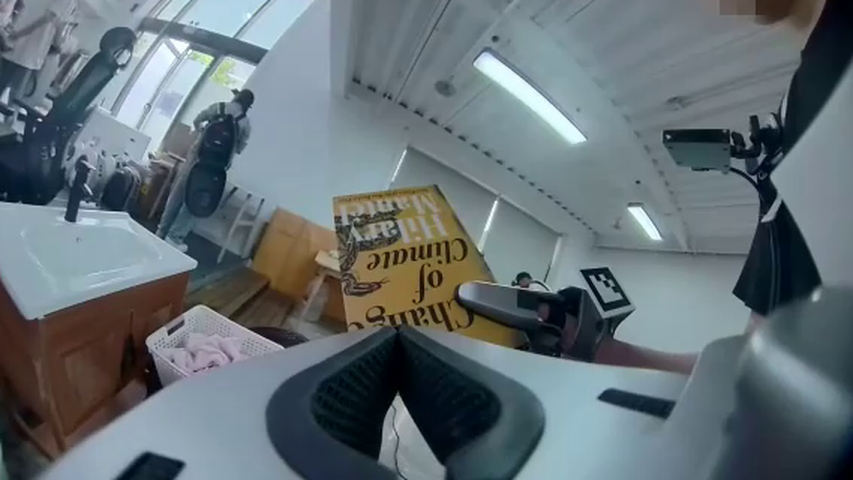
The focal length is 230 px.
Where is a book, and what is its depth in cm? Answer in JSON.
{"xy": [402, 275], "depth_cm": 23.9}
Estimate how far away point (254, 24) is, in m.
2.915
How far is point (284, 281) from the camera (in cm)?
256.6
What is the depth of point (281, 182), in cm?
270.3
